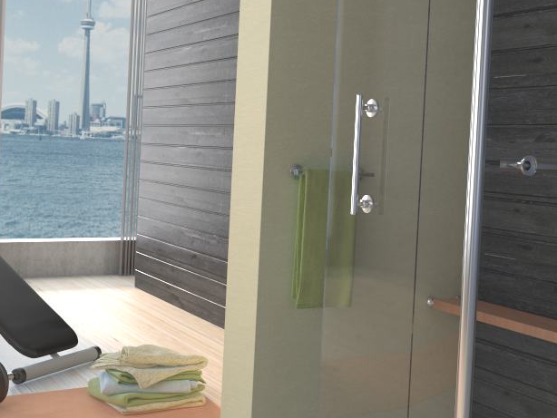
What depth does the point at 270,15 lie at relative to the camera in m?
2.38

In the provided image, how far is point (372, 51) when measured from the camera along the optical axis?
6.59 ft

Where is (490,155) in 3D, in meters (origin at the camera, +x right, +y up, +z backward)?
(0.45, 0.12, -1.73)

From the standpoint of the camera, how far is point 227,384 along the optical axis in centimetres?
261

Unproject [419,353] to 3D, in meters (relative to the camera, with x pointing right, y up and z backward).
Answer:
(0.32, -0.33, -1.86)

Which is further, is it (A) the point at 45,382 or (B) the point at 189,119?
(B) the point at 189,119

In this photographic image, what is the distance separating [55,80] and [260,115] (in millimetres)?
33696

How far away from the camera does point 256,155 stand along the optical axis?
2.45m

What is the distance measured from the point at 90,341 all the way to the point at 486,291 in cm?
278

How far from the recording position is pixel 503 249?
1.77 meters

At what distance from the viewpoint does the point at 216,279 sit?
462 centimetres

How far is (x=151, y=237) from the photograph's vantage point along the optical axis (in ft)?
17.8

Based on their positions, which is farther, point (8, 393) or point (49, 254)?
point (49, 254)

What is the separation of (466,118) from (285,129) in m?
0.81

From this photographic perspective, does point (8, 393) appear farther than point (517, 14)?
Yes

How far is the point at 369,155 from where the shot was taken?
202 centimetres

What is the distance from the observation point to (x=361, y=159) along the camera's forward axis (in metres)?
2.05

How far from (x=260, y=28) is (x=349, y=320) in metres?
0.94

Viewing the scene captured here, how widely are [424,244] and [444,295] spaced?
13cm

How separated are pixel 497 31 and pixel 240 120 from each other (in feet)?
3.36

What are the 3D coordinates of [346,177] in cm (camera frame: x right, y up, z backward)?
(18, 8, -210)

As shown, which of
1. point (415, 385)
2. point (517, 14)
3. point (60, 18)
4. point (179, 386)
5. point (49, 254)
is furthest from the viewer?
point (60, 18)

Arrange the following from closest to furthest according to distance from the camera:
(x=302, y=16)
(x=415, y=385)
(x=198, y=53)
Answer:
(x=415, y=385) < (x=302, y=16) < (x=198, y=53)
